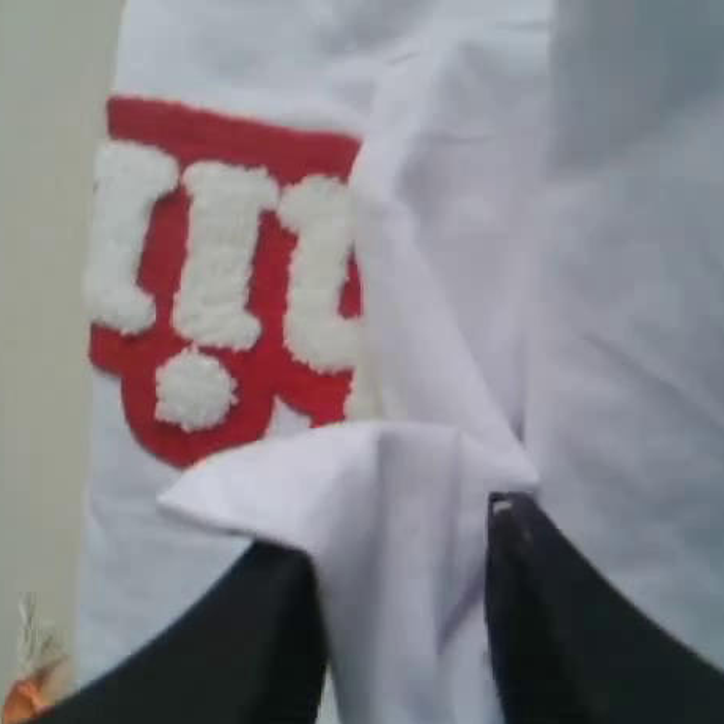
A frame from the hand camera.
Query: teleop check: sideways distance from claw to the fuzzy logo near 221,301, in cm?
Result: 4.7 cm to the left.
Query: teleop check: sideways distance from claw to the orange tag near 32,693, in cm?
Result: 12.1 cm to the left.
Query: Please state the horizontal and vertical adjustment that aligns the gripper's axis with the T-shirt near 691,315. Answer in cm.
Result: 4.5 cm to the right; 3.2 cm up.
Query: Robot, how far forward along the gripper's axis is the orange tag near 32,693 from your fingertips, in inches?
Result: Approx. 3.7 in.
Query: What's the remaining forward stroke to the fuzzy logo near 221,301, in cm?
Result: Approx. 8.1 cm.
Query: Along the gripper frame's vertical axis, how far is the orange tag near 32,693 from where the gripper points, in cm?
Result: 12.1 cm down.
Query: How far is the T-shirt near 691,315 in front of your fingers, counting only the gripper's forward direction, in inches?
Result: Approx. 0.8 in.
